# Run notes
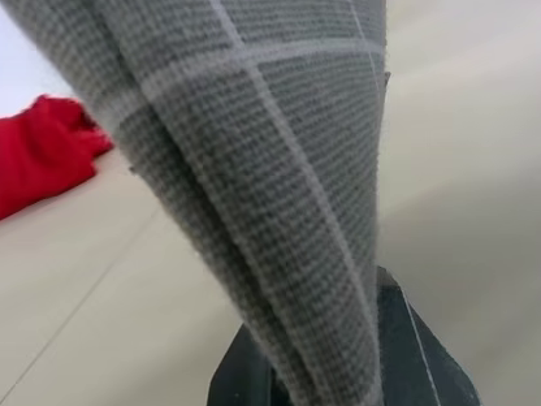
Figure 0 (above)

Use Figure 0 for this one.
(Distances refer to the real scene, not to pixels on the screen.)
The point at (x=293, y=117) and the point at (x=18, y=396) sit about 244 mm from each other.
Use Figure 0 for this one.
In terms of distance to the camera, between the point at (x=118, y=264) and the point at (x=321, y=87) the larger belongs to the point at (x=118, y=264).
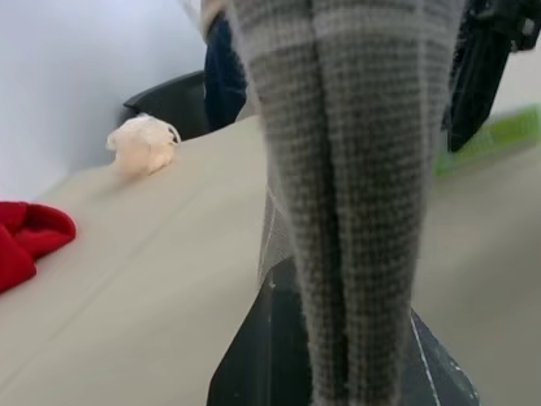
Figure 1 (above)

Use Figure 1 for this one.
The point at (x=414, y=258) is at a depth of 57 mm.
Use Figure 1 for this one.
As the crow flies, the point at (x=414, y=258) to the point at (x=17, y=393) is 289 mm.
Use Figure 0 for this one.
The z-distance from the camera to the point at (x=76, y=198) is 477 mm.
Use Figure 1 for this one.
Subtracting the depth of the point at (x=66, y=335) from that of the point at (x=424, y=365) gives -262 mm.
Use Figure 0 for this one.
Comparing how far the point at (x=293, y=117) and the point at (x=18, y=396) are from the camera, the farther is the point at (x=18, y=396).
